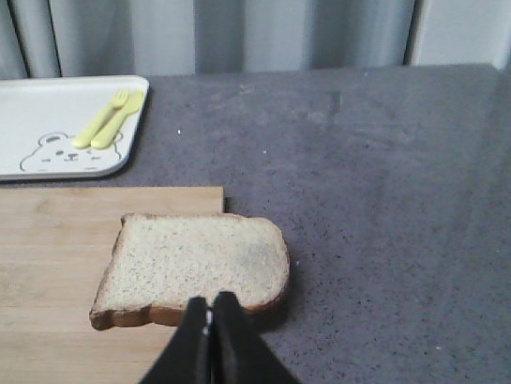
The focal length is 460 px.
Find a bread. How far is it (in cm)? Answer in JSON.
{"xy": [193, 267], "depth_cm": 34.7}
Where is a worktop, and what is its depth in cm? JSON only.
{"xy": [380, 176], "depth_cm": 48.0}
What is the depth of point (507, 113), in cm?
57.3
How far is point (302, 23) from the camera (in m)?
0.702
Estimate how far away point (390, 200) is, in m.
0.448
